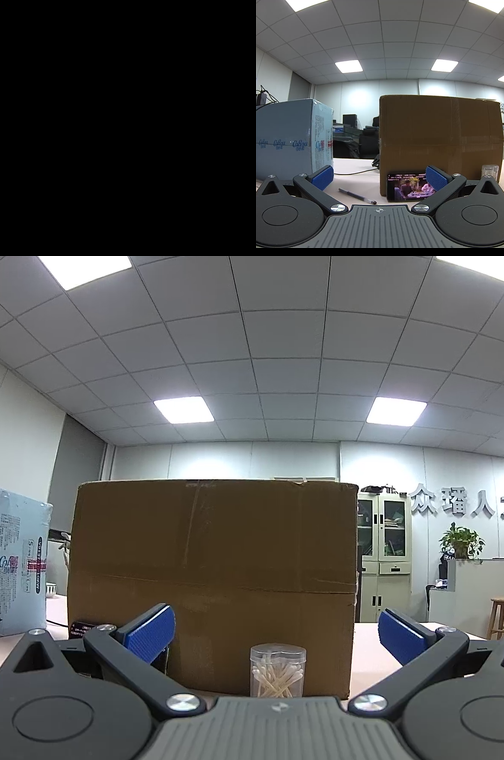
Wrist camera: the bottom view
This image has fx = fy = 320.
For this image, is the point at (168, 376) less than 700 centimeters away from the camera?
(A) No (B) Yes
(B) Yes
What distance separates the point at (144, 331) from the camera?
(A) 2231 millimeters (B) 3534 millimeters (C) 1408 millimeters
(A) 2231 millimeters
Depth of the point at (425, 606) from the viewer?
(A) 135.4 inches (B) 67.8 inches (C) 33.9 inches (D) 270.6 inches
(A) 135.4 inches
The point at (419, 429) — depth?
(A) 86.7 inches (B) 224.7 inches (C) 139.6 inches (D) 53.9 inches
(C) 139.6 inches
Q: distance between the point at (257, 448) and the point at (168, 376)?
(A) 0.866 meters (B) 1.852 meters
(B) 1.852 meters
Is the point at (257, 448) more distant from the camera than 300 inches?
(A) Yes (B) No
(B) No
